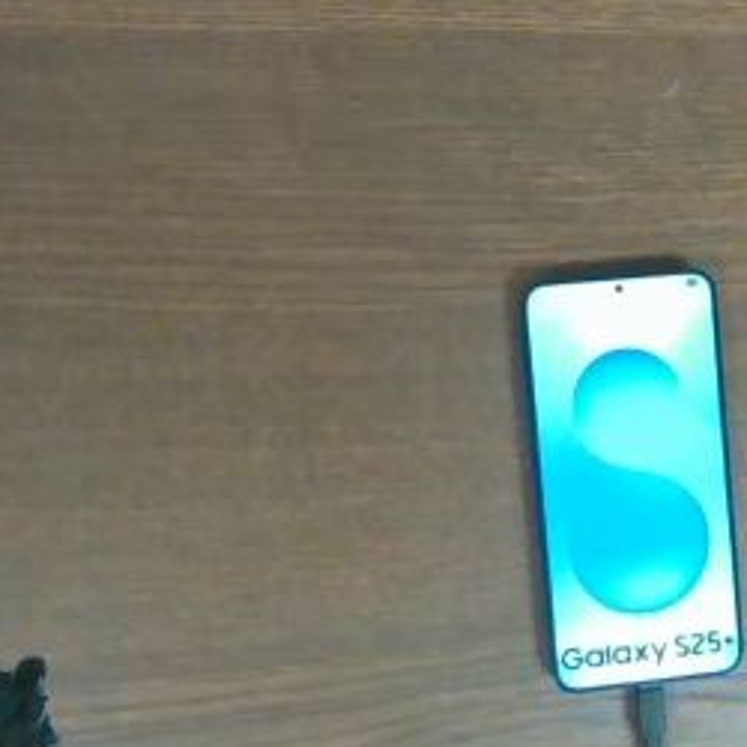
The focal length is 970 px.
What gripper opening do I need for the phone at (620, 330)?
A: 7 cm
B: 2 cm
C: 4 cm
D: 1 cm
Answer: A
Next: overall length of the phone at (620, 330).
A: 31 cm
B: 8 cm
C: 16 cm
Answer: C
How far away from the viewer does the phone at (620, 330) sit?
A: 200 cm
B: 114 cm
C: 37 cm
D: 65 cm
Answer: C
